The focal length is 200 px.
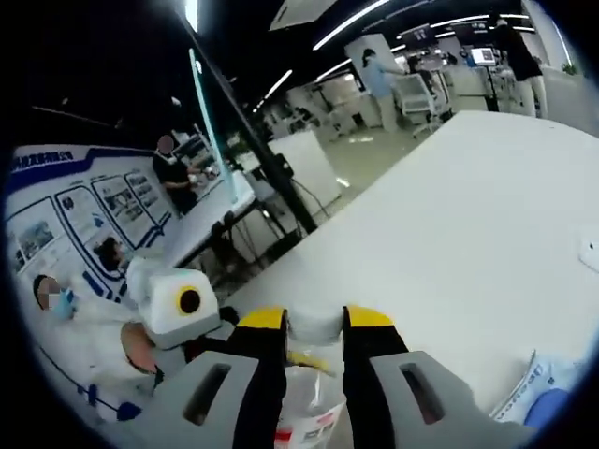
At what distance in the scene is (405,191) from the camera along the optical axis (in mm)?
354

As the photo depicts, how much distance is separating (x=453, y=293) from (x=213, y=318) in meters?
0.25

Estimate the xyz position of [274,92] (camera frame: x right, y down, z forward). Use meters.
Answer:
(-0.893, -3.147, 4.169)

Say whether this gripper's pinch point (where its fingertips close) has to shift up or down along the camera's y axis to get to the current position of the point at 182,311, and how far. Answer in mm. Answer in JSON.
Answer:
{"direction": "down", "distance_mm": 20}

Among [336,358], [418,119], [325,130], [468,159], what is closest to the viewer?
[336,358]

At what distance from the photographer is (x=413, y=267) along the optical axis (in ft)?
0.73

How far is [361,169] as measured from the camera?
2.36m

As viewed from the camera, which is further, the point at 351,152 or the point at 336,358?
the point at 351,152

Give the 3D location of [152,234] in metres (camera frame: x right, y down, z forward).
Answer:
(-2.404, 0.249, 2.287)

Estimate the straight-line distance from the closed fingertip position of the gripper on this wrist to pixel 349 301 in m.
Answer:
0.12

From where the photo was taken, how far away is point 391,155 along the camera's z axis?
89.89 inches

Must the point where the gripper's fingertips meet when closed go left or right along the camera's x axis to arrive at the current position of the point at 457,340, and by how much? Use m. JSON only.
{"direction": "right", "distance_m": 0.132}

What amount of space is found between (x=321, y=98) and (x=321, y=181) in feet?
11.67

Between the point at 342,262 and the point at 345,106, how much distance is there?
4476 mm

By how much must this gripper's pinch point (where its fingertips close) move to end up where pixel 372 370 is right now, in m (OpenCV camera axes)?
(0.009, -0.006, -0.080)

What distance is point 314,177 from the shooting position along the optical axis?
1866 millimetres

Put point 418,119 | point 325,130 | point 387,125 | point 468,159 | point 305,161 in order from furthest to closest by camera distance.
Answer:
1. point 325,130
2. point 387,125
3. point 418,119
4. point 305,161
5. point 468,159

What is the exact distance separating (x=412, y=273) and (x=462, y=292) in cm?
7.3

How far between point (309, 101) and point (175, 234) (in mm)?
4942

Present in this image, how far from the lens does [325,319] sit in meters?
0.10

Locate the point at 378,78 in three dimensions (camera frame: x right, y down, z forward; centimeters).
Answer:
(105.9, -217.9, 238.1)

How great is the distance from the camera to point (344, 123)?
4062 mm

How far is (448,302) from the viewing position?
16.1cm

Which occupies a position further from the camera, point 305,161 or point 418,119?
point 418,119

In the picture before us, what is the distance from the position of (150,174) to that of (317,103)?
4237mm

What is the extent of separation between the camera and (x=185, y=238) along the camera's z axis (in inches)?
11.69

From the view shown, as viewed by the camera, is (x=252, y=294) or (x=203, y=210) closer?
(x=252, y=294)
